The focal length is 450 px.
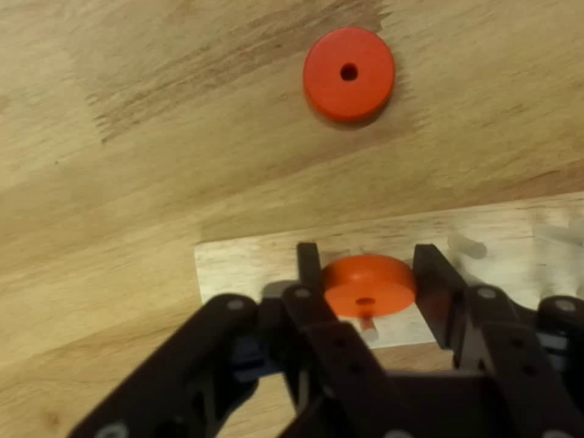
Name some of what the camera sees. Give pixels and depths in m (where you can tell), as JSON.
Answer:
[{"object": "wooden stand", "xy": [239, 258], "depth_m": 0.199}, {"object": "orange ring", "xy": [370, 286]}]

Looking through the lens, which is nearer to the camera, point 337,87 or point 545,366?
point 545,366

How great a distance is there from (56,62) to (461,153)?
181mm

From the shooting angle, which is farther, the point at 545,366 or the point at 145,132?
the point at 145,132

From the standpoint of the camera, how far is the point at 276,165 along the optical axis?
0.640 feet

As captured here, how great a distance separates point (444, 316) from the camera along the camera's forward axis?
13.7cm

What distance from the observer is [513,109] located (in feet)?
0.62

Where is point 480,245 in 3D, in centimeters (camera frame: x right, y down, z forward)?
(8.0, 1.1, 19.0)

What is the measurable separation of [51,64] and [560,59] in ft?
0.71

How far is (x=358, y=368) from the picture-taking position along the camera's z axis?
0.291 ft

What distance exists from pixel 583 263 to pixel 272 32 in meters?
0.17

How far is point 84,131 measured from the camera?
0.20m

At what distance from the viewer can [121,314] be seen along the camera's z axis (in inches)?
8.03

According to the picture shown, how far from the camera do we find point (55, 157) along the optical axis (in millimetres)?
200

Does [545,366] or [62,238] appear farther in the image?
[62,238]

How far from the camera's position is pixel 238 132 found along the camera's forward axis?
195mm

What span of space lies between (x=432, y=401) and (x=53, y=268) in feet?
0.59

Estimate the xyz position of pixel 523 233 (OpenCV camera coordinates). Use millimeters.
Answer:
(98, 6, 192)
